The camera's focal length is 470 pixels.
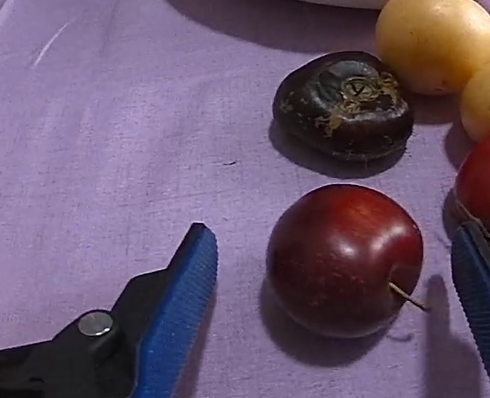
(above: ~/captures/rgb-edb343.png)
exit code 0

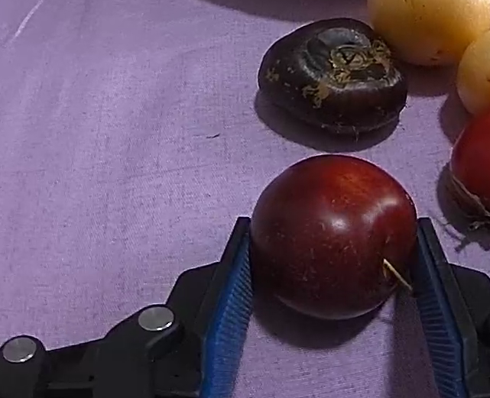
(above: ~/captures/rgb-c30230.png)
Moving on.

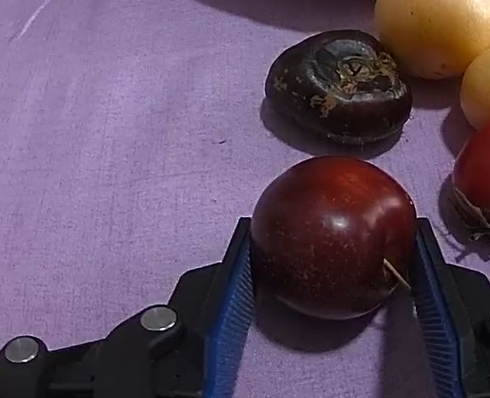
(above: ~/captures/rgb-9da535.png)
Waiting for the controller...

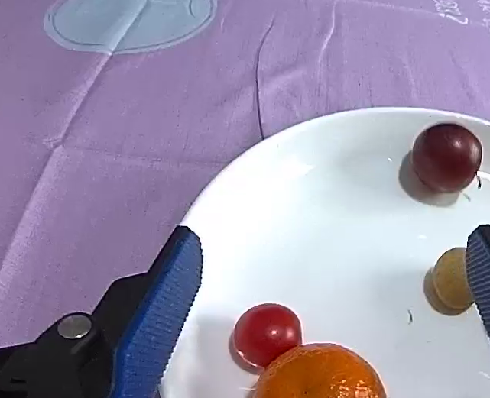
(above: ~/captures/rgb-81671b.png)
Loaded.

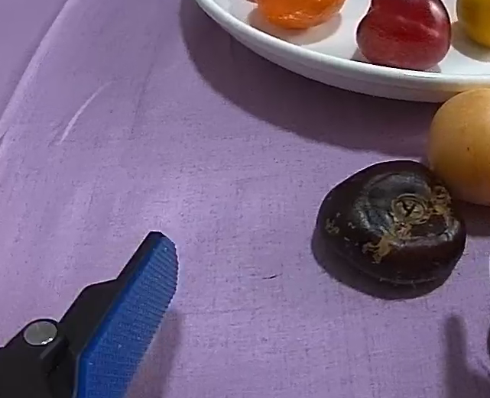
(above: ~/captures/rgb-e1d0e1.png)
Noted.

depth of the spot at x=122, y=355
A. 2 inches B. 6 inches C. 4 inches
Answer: C.
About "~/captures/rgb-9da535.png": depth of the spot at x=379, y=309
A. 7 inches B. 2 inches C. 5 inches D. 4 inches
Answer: C.
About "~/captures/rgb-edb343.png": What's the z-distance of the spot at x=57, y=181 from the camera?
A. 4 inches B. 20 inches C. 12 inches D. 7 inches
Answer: D.
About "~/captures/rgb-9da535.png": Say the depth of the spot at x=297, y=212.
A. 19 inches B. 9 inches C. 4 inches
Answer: C.
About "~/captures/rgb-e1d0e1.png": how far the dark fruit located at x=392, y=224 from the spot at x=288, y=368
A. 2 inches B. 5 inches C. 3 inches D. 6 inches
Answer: A.
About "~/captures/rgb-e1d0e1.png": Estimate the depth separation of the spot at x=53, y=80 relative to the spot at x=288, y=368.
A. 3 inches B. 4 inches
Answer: B.
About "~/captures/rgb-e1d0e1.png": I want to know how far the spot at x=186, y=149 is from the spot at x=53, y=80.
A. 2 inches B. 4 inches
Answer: B.
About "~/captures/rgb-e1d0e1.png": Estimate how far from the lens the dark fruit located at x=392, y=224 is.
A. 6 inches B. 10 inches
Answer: A.
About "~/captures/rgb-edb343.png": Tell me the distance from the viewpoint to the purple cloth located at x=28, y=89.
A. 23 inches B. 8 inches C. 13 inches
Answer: B.
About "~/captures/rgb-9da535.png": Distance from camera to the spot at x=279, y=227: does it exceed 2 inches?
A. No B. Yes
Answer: B.
